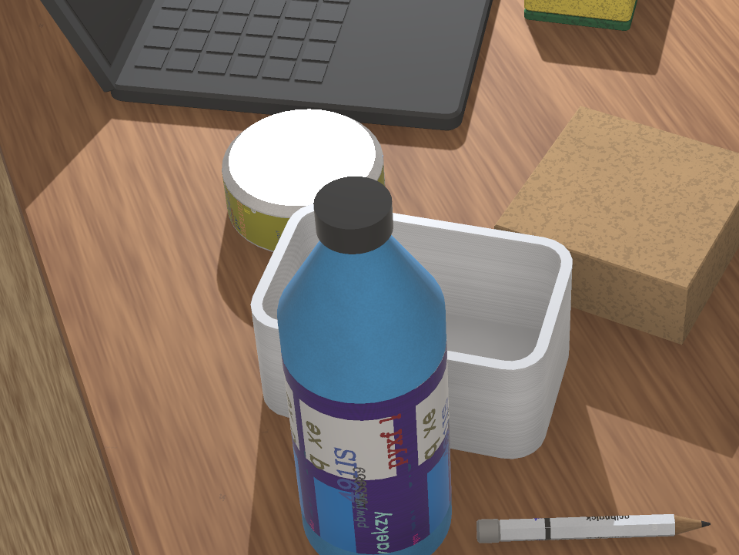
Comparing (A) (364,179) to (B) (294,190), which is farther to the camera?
(B) (294,190)

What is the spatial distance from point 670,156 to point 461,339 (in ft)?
0.480

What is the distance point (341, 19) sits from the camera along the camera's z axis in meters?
1.070

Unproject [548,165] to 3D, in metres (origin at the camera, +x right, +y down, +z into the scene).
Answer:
(0.092, -0.057, 0.929)

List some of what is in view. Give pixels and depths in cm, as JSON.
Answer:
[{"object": "bottle", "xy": [366, 382], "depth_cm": 71.3}, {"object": "box", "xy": [634, 219], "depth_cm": 89.8}]

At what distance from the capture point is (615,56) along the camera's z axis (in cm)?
105.3

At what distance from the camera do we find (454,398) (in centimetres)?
82.5

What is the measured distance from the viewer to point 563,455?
84.4cm

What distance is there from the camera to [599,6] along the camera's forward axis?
1061 mm

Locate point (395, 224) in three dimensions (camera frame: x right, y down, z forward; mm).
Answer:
(12, -25, 875)

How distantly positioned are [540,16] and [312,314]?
0.423 m

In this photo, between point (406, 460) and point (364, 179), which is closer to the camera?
point (364, 179)

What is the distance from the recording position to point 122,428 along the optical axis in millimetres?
870

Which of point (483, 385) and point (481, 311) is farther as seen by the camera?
point (481, 311)

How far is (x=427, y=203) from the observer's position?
972mm

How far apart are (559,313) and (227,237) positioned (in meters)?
0.212

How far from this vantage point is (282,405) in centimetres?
86.5

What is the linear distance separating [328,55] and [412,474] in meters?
0.358
